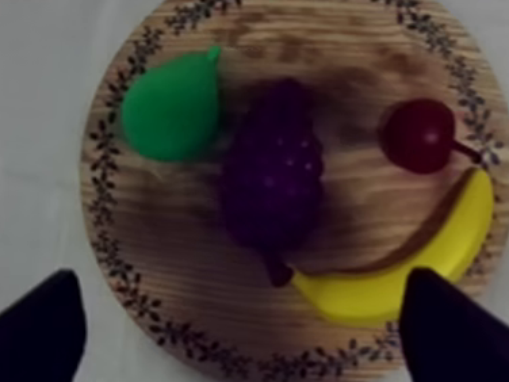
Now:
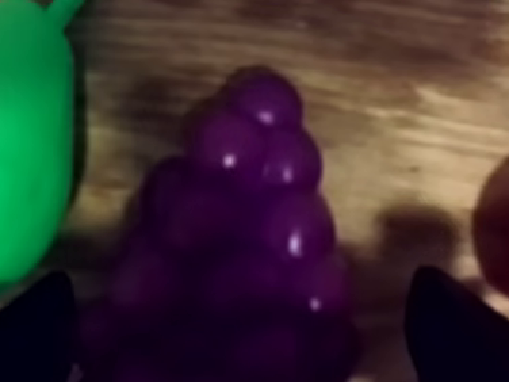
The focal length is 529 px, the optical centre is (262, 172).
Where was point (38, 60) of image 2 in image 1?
[209, 73]
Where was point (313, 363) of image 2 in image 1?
[304, 162]
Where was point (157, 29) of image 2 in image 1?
[247, 66]
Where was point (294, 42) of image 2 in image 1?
[299, 68]
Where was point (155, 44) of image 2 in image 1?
[246, 72]
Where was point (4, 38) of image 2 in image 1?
[196, 65]
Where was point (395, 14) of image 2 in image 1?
[338, 54]
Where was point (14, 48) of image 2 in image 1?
[200, 68]
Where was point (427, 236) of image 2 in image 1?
[358, 140]
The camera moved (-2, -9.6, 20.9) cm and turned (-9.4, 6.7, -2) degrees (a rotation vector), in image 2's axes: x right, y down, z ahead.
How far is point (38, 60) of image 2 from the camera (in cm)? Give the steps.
In image 1: (209, 73)
Lens distortion: too large to triangulate
Depth ≈ 10.7 cm
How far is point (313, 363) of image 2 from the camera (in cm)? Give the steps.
In image 1: (304, 162)
Lens distortion: too large to triangulate
Depth ≈ 10.0 cm
